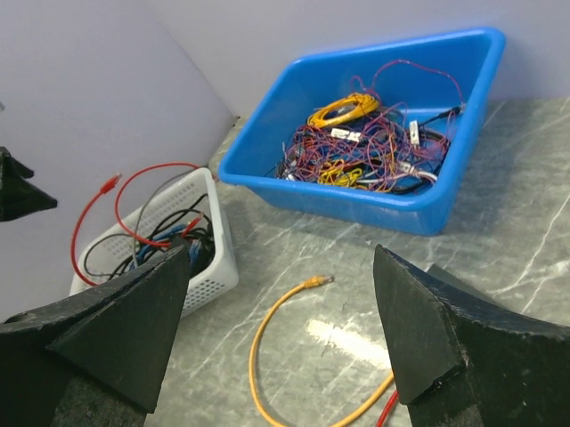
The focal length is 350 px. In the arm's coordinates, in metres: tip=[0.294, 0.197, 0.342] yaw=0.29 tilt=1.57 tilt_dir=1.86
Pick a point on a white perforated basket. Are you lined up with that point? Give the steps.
White perforated basket: pixel (218, 277)
Spot straight below the gripper: (443, 403)
Error right in the image ~ -0.272 m
Error up in the image ~ 0.189 m
Image right, in the arm's axes = (cos(yaw), sin(yaw)) = (cos(0.29), sin(0.29)) = (0.958, 0.286)
Image up, in the arm's axes = (-sin(yaw), cos(yaw)) = (-0.286, 0.958)
Move = error right * image right + error up * image up = -0.272 * (0.958, 0.286) + 0.189 * (-0.286, 0.958) = (-0.315, 0.103) m
Goal = tip + move = (0.294, 0.197) + (-0.315, 0.103) = (-0.021, 0.300) m
Distance to move = sqrt((-0.315)**2 + 0.103**2) = 0.331 m
Lined up (within 0.02 m)? 0.331 >= 0.02, so no
